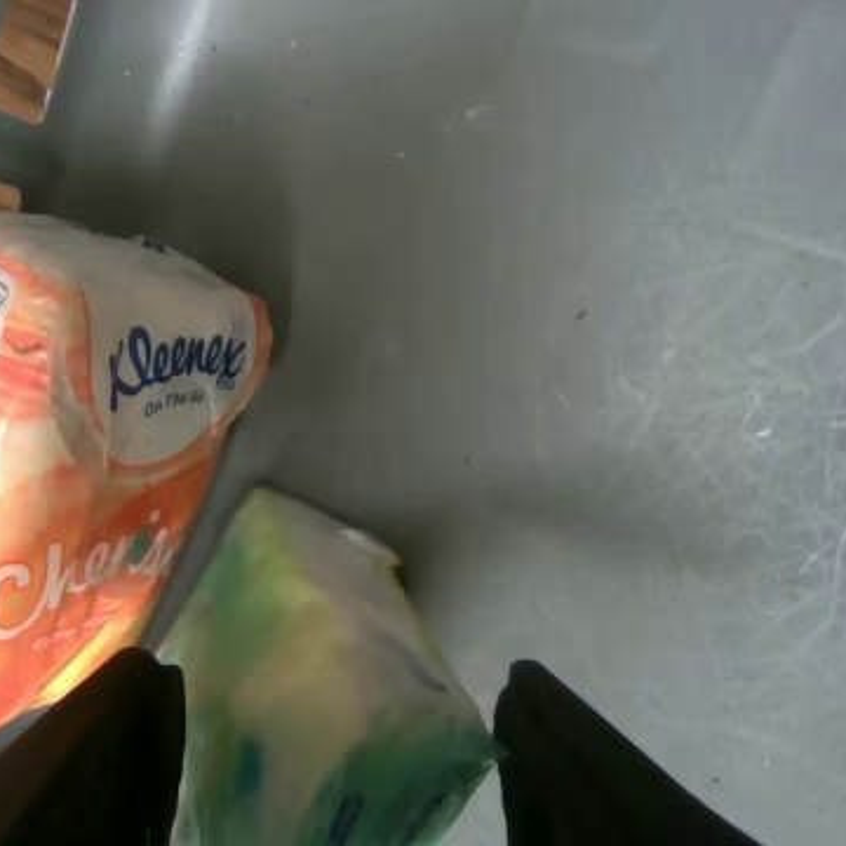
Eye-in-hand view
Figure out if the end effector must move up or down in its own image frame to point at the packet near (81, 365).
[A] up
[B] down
A
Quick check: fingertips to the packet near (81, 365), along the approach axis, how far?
1.4 centimetres
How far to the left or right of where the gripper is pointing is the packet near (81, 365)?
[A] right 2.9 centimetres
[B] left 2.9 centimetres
B
